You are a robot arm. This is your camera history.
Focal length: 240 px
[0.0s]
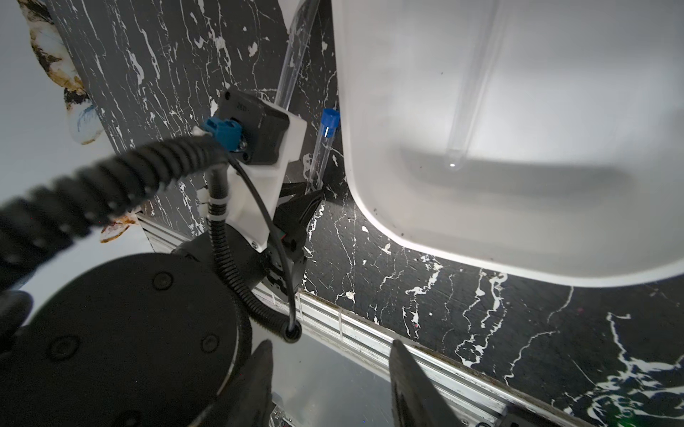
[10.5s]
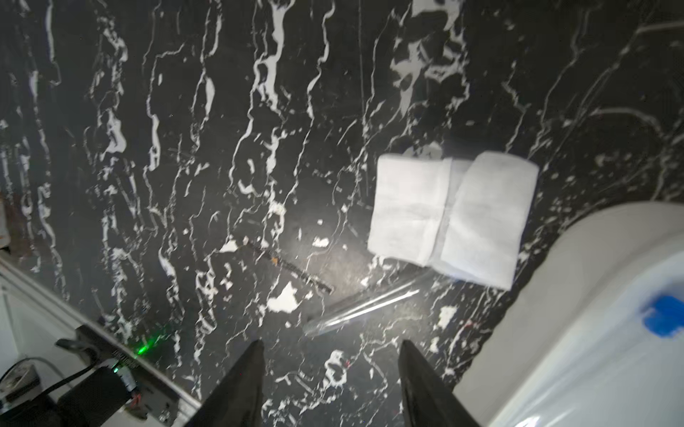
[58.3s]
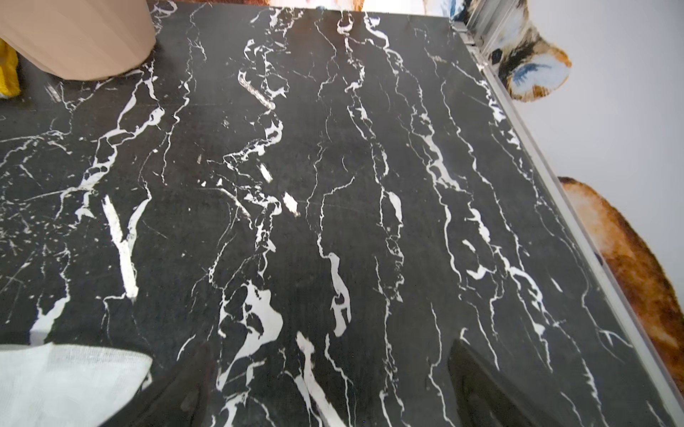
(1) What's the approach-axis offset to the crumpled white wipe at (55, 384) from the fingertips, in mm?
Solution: Roughly 13 mm
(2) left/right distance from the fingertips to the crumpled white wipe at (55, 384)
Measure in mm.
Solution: Left by 149 mm
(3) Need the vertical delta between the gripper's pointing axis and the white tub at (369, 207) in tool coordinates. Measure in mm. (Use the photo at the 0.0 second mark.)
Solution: Up by 19 mm
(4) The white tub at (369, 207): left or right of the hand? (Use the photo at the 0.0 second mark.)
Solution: Right
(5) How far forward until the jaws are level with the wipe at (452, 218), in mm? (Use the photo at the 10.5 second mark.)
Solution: Roughly 81 mm
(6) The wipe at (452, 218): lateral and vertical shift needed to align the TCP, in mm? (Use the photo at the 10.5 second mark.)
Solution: Right by 80 mm, then up by 15 mm
